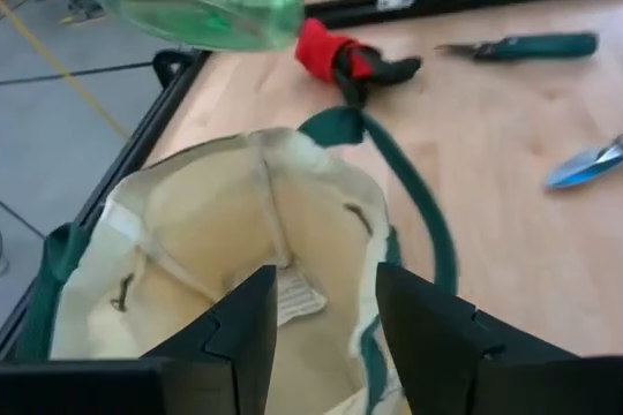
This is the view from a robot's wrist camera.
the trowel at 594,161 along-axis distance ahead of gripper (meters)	0.21
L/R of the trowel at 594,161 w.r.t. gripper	right
